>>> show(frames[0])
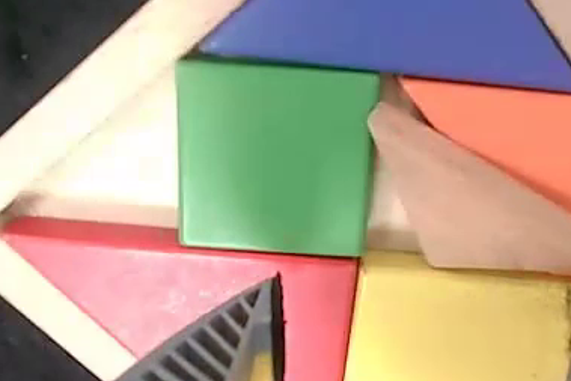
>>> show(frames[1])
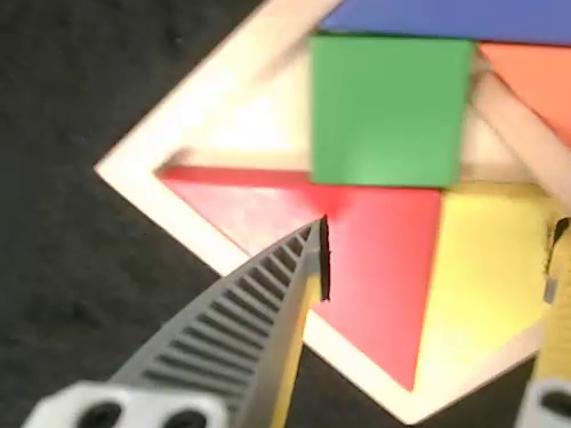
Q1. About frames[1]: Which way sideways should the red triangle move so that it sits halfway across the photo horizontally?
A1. Left.

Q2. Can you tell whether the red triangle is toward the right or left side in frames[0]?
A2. Left.

